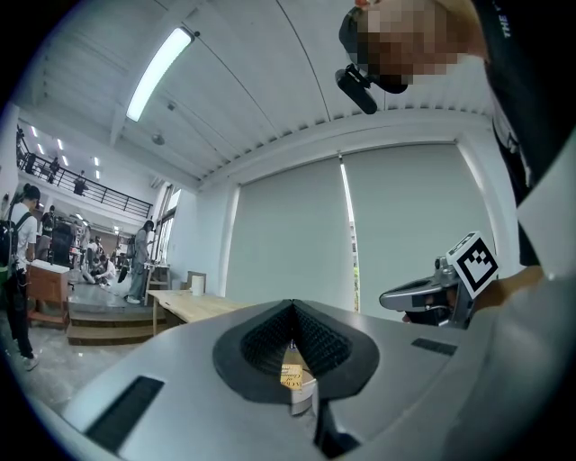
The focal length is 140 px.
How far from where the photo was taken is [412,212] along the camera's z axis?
3.670 feet

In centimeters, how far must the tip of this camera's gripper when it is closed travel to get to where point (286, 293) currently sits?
155.2

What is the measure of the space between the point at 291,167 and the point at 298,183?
1.007ft

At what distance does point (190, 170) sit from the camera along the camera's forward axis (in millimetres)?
2222

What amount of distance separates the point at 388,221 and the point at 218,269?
2.21m

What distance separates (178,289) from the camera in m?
2.08

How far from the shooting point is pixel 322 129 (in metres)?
1.48

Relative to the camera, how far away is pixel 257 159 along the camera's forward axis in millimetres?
1915

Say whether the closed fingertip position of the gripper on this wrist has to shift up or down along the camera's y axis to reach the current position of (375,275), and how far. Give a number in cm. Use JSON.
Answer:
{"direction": "down", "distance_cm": 36.4}

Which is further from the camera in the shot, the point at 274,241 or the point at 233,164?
the point at 233,164

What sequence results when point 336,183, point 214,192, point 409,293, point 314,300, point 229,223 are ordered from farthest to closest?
point 214,192
point 229,223
point 336,183
point 314,300
point 409,293

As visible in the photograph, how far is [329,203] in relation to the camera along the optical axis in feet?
5.04

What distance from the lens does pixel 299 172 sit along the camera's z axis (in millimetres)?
1821

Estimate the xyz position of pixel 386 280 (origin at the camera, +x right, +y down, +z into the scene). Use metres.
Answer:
(0.898, 0.455, 1.102)

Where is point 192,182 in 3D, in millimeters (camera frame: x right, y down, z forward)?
(-2110, -1066, 2424)

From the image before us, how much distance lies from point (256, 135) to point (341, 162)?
124.7 cm

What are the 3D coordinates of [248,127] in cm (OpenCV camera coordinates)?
(-57.5, -141.4, 152.2)

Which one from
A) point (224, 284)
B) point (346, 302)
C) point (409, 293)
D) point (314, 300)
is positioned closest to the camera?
point (409, 293)

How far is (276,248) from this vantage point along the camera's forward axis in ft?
5.56

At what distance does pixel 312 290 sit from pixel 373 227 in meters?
0.92

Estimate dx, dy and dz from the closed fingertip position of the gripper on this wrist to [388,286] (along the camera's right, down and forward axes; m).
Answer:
(0.903, 0.460, 0.971)

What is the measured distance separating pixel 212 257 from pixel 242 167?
151.2 centimetres

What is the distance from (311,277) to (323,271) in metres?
0.15

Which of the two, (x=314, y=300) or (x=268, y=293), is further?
(x=268, y=293)

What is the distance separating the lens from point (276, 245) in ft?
5.59

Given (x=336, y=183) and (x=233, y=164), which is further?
(x=233, y=164)

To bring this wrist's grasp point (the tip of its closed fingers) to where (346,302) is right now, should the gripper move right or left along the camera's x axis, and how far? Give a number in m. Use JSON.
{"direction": "right", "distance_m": 0.540}
